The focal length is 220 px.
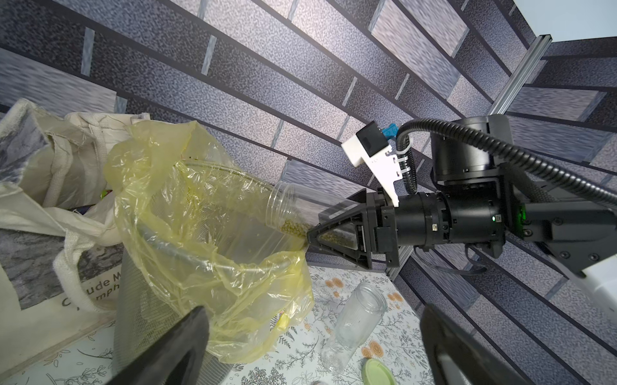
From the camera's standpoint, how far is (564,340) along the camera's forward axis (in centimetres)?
53.3

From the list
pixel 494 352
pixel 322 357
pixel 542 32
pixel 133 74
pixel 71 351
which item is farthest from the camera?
pixel 542 32

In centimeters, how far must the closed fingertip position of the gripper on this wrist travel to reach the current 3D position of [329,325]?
53.0

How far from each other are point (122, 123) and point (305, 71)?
0.39 metres

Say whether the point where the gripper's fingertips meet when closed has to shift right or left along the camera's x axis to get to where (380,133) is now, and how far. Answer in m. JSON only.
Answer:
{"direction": "right", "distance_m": 0.073}

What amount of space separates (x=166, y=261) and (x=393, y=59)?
2.136 feet

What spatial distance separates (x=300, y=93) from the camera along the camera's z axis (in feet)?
1.73

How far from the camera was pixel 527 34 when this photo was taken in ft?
2.28

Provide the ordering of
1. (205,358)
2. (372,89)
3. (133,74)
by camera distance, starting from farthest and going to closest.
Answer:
(372,89), (133,74), (205,358)

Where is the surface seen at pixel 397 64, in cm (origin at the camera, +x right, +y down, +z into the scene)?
(23.2, -32.3, 59.1)

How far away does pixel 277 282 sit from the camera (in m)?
0.23

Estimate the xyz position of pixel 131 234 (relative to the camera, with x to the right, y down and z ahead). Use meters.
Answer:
(-0.158, 0.036, 0.189)

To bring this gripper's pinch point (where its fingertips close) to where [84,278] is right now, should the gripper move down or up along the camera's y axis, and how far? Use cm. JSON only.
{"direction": "down", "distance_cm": 6.5}

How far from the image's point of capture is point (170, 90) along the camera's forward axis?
0.43 metres

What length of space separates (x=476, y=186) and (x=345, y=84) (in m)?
0.43

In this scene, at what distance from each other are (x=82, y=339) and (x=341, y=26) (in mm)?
715

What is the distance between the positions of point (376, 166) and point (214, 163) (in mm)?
264

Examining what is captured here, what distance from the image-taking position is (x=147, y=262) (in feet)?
0.63

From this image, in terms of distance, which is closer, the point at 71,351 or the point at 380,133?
the point at 380,133

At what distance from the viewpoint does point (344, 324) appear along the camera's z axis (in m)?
0.43

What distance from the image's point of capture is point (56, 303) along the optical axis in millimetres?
278

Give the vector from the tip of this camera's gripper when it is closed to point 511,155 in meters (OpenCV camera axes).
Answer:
(0.132, -0.072, 0.048)

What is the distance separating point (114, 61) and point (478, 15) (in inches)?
34.99

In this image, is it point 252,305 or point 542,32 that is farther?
point 542,32

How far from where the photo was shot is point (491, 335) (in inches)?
25.65

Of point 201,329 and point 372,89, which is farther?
point 372,89

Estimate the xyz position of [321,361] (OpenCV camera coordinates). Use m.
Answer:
(0.021, 0.340, 0.460)
